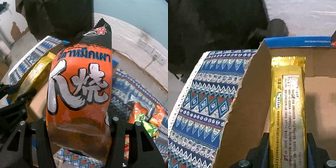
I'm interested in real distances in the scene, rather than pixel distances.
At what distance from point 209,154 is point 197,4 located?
46.1 centimetres

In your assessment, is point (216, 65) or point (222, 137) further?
point (216, 65)

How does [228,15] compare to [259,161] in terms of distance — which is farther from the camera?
[228,15]

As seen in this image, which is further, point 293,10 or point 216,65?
point 293,10

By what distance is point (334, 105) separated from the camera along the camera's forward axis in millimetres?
245

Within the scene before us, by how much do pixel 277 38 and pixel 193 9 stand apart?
34.6 cm

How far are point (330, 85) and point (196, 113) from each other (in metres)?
0.353

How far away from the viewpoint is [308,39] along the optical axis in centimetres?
23.6

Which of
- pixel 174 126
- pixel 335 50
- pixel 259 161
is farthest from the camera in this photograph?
pixel 174 126

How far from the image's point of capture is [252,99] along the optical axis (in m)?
0.235

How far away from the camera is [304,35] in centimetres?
86.4

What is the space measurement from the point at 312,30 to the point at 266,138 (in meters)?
0.888

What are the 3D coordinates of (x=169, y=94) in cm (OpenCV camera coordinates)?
(-80.5, 7.6, 117.4)

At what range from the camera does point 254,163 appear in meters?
0.077

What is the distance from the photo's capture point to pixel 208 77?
42.2cm

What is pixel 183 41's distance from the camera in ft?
1.719

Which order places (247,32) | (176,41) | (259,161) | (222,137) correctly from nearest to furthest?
(259,161) → (222,137) → (176,41) → (247,32)

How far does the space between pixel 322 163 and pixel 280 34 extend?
781mm

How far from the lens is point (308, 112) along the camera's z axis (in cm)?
25.8

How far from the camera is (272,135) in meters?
0.101

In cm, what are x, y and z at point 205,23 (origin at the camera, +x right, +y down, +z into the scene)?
(-18.3, -22.4, 47.0)

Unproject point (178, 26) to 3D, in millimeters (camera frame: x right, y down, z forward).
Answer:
(-295, -225, 459)

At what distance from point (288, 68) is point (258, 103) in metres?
0.128
